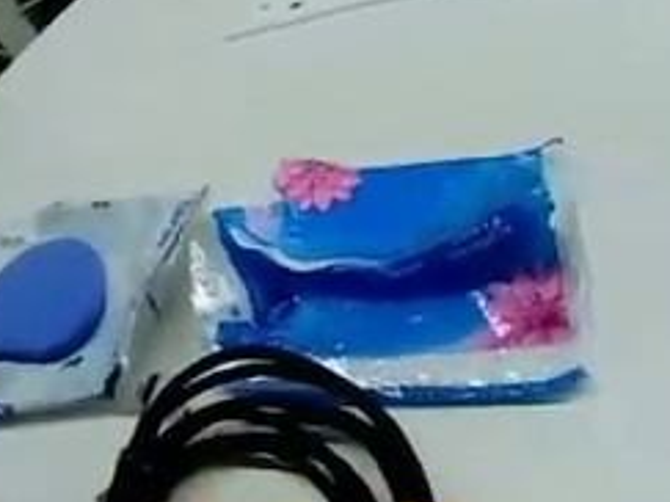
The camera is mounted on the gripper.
> What's the blue tissue pack located at 425,277's width? Tell me briefly.
The blue tissue pack located at 425,277: about 13.4cm.
> What depth would a depth sensor at the camera report for the blue tissue pack located at 425,277? Tell me briefly.
The depth is 19.3cm.
